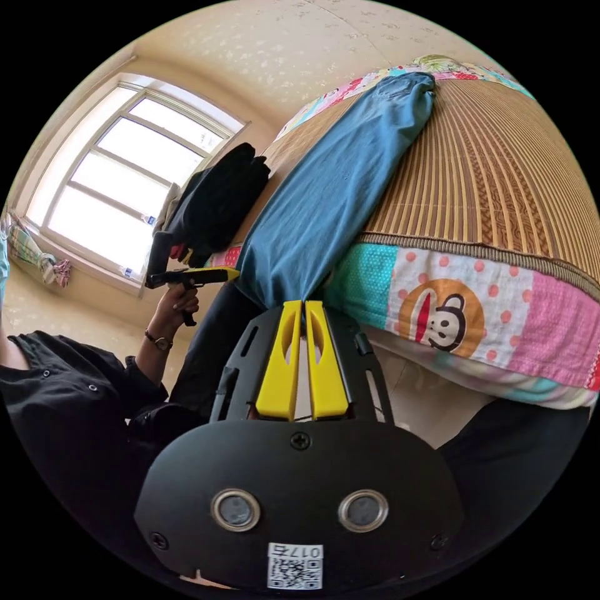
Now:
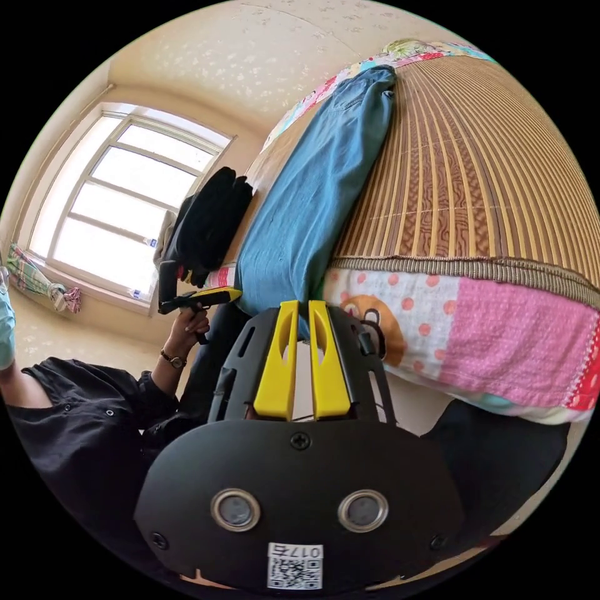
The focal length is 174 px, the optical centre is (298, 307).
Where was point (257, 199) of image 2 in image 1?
[275, 182]
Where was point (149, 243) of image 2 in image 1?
[147, 220]
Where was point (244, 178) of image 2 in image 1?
[263, 158]
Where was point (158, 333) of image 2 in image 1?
[147, 316]
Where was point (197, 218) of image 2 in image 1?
[209, 191]
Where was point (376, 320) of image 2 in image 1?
[453, 308]
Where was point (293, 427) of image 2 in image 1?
on the gripper
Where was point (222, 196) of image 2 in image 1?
[239, 172]
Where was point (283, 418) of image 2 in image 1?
on the gripper
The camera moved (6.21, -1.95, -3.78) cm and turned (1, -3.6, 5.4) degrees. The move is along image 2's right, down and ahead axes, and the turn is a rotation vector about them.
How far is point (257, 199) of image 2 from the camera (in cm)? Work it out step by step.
Match in image 1: (275, 182)
Lens distortion: too large to triangulate
Depth ≈ 50.5 cm
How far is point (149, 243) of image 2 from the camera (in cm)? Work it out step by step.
Match in image 1: (147, 220)
Lens distortion: too large to triangulate
Depth ≈ 122.2 cm
